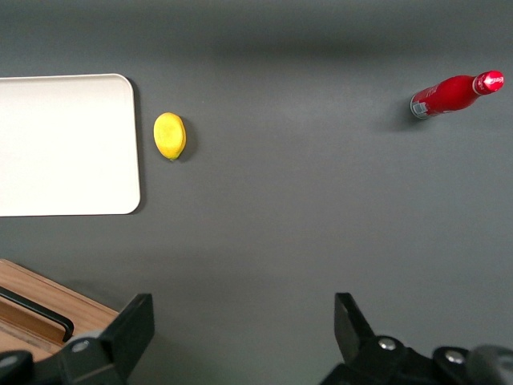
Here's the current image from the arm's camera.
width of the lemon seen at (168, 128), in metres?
0.056 m
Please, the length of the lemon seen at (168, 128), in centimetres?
8.4 cm
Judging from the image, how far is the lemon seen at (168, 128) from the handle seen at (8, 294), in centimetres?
38.1 cm
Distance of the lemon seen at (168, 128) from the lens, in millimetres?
557 mm
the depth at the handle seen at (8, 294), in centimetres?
50.4 cm
